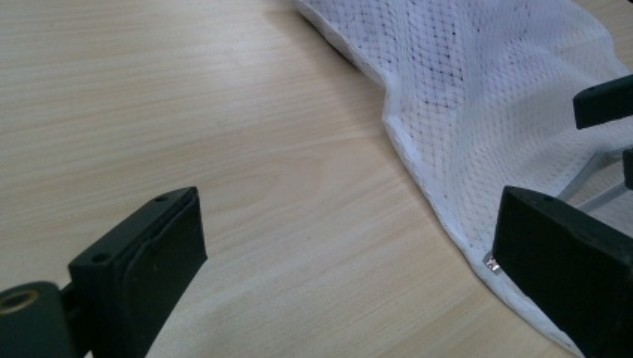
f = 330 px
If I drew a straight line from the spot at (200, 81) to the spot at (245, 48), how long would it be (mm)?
49 mm.
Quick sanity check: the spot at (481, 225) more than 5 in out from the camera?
Yes.
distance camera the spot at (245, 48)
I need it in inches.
9.8 in.
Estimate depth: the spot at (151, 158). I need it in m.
0.187 m.
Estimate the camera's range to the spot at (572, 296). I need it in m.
0.068 m.
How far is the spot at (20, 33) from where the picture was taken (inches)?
8.4 in.
